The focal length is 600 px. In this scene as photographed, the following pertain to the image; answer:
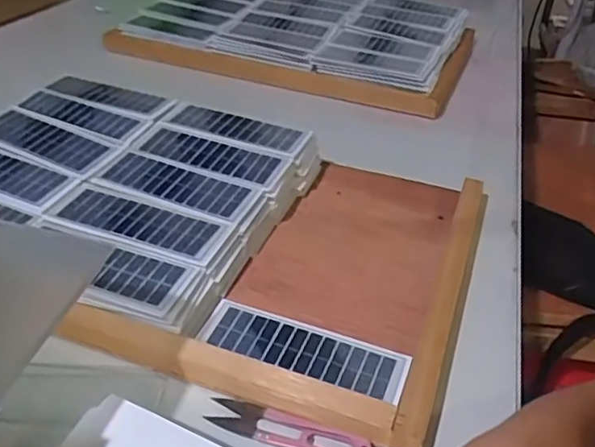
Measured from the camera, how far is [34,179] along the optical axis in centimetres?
50.7

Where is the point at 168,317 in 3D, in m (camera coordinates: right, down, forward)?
(-0.087, 0.063, 0.403)

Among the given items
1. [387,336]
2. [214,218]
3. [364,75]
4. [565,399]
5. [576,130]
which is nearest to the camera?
[565,399]

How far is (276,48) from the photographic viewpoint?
0.795 meters

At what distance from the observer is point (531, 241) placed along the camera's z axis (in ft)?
2.601

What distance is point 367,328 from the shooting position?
434 mm

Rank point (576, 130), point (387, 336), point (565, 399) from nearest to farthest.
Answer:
point (565, 399) → point (387, 336) → point (576, 130)

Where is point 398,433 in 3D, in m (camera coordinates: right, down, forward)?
(0.059, 0.123, 0.348)

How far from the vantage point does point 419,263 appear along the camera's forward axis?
1.616 feet

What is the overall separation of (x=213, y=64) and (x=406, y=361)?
539 millimetres

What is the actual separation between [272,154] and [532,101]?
1.081 m

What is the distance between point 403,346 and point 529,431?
0.130 metres

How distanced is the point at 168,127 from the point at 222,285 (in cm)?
19.5

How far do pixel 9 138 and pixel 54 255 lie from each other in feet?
0.657

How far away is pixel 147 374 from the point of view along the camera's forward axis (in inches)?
15.78

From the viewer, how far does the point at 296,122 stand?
808mm

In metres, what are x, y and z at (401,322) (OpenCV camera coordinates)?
(0.077, 0.073, 0.441)

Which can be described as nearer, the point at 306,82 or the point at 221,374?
the point at 221,374

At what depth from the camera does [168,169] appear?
1.723 feet

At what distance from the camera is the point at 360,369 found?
1.306 feet

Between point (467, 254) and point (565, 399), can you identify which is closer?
point (565, 399)

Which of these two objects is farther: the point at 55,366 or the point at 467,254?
the point at 467,254

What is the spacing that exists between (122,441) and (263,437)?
3.48 inches
